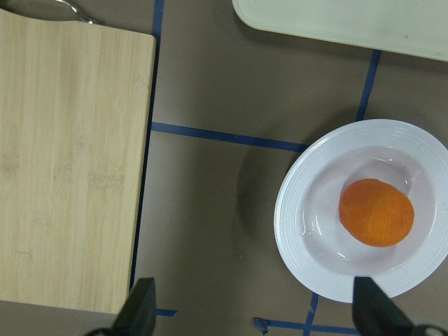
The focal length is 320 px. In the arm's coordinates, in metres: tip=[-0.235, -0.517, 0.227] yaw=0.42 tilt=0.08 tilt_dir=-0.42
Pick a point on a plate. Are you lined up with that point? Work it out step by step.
Plate: pixel (393, 152)
Spot straight below the gripper: (226, 184)
Gap right in the picture ≈ 0.185 m
Gap up in the picture ≈ 0.037 m
Picture right, in the arm's axes = (cos(yaw), sin(yaw)) = (cos(0.42), sin(0.42)) = (0.913, 0.408)
Picture up, in the arm's axes = (-sin(yaw), cos(yaw)) = (-0.408, 0.913)
Move = gap right × picture right + gap up × picture up = 0.185 × (0.913, 0.408) + 0.037 × (-0.408, 0.913) = (0.154, 0.109) m
Target = tip + move = (-0.235, -0.517) + (0.154, 0.109) = (-0.081, -0.408) m
Distance to move = √(0.154² + 0.109²) = 0.189 m
Lined up (within 0.02 m)? 0.189 ≥ 0.02, so no
